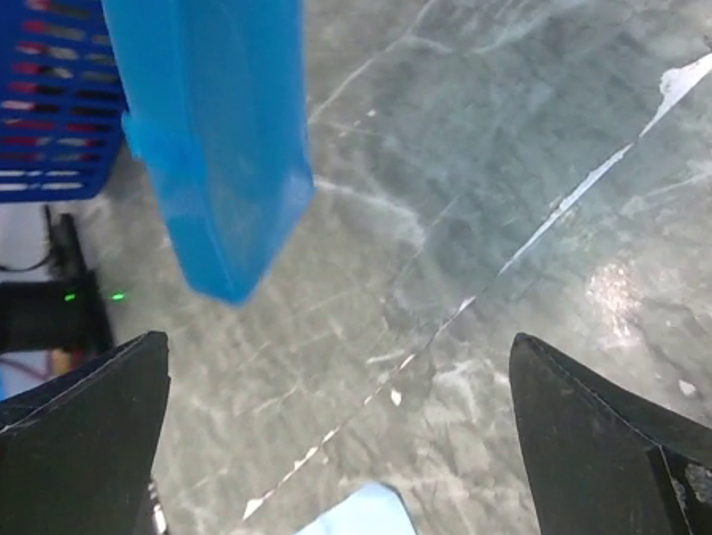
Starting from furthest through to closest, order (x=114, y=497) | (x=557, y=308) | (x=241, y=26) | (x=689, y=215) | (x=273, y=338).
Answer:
1. (x=273, y=338)
2. (x=557, y=308)
3. (x=689, y=215)
4. (x=241, y=26)
5. (x=114, y=497)

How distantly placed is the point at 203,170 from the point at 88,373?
0.191 ft

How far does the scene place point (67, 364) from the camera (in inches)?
22.17

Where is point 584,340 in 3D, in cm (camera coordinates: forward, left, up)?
(20.7, -7.6, -2.4)

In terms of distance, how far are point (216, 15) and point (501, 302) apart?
0.146 meters

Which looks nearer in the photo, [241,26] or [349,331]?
[241,26]

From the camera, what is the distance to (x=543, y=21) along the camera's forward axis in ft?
0.725

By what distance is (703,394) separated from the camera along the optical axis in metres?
0.179

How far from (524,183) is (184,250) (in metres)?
0.123

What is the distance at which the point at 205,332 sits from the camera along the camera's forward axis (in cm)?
40.0

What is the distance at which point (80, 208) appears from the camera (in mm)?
590

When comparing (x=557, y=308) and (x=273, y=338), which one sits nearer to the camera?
(x=557, y=308)

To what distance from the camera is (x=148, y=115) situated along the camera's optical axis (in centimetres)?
14.1

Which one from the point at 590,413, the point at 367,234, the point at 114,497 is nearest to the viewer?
the point at 590,413

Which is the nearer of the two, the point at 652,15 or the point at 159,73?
the point at 159,73

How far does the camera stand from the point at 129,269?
497 mm

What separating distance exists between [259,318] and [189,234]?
18.8cm

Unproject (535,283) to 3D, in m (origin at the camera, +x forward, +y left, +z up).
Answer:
(0.222, -0.064, -0.006)

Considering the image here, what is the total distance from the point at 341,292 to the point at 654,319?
14.8 centimetres

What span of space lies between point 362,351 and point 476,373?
6.6cm

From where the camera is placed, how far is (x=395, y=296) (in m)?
0.273

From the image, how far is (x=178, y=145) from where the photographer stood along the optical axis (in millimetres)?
145

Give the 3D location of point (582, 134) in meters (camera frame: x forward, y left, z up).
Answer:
(0.209, -0.076, 0.045)
